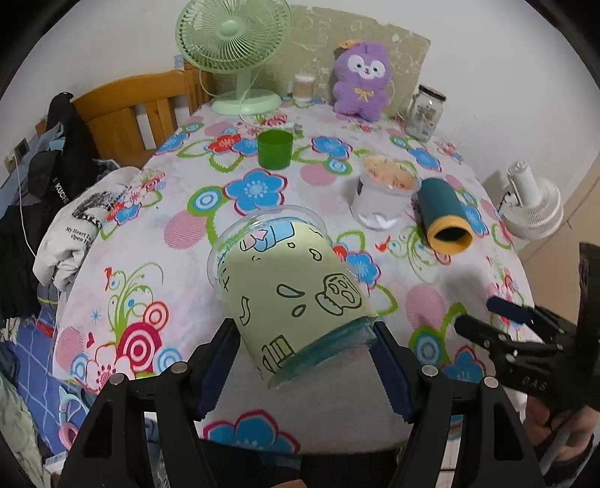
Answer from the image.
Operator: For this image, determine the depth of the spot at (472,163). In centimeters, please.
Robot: 61.2 centimeters
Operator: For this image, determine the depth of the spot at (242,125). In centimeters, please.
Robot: 39.4 centimeters
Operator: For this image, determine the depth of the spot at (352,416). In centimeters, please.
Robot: 16.3 centimeters
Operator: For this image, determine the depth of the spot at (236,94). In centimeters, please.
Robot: 43.1 centimeters
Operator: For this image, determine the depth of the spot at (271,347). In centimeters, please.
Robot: 8.2 centimeters
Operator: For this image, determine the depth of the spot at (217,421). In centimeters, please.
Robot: 14.8 centimeters
